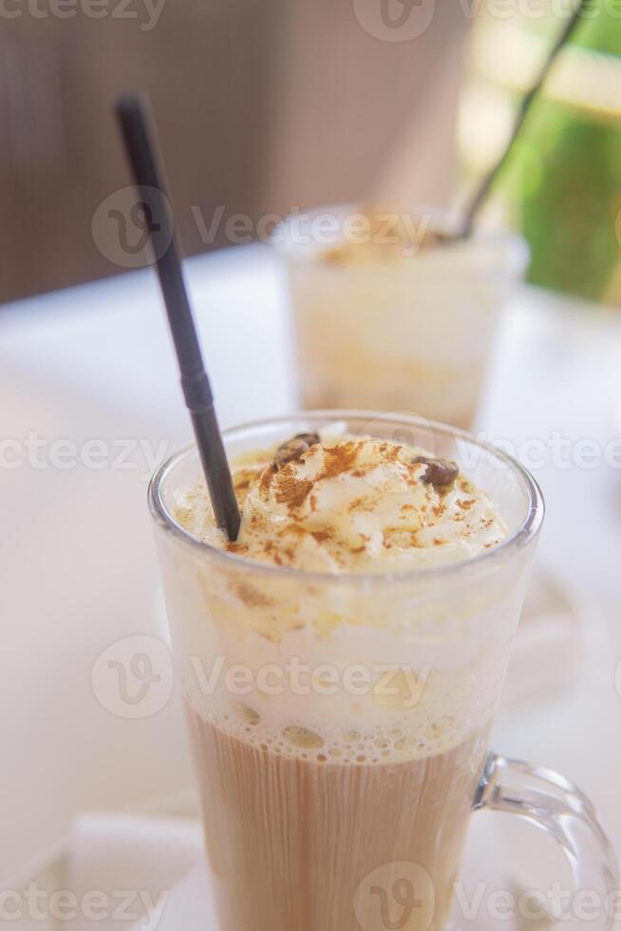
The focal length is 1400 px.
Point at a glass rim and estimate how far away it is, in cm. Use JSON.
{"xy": [352, 578], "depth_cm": 25.9}
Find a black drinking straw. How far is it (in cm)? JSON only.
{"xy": [179, 311], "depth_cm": 27.5}
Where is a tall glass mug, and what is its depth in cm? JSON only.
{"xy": [394, 309], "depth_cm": 49.8}
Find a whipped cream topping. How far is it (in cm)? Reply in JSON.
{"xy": [348, 510], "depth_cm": 28.2}
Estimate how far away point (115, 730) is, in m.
0.372
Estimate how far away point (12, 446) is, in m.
0.514
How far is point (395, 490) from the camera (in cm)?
28.5
